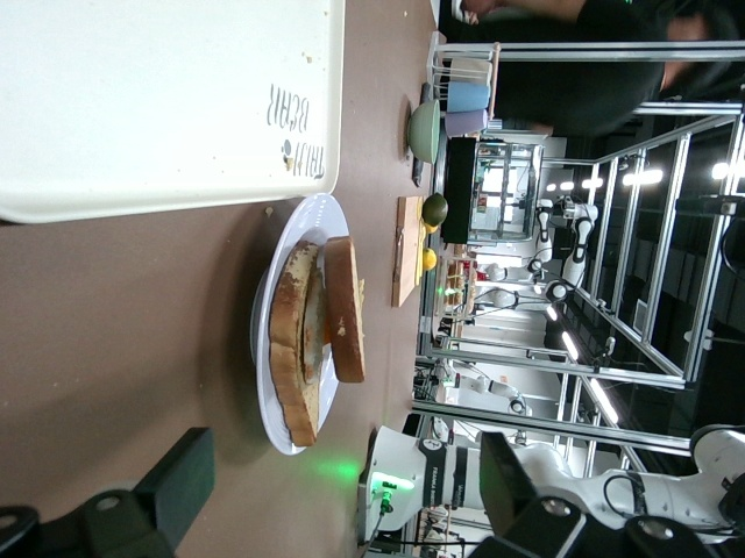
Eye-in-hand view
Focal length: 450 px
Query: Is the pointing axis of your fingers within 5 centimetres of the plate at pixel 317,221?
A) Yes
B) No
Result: B
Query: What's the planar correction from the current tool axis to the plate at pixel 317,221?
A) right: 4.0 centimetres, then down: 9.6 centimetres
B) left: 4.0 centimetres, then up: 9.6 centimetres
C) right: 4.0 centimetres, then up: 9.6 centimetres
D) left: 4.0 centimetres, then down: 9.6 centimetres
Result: B
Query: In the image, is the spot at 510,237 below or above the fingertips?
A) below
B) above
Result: B
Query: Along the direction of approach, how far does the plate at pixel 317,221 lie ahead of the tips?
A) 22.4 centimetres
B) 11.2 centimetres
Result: A
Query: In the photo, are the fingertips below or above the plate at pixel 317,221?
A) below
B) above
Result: A
